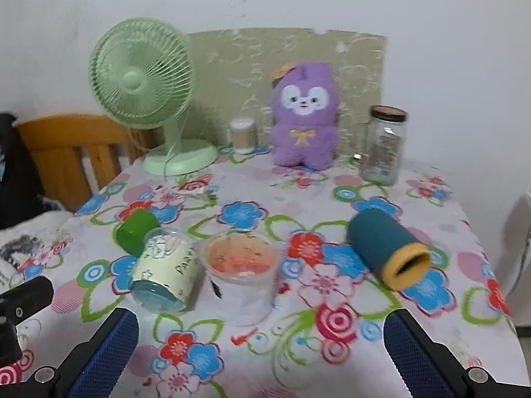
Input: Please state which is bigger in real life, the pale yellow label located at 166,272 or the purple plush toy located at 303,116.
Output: purple plush toy
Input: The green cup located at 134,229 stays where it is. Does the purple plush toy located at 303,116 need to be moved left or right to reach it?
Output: left
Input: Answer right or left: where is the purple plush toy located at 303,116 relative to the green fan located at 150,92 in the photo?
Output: right
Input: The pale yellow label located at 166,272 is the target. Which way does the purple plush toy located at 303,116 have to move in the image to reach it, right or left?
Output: left
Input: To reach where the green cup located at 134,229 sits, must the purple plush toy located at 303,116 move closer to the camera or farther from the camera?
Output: closer
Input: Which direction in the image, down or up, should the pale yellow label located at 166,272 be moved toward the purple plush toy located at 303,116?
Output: up
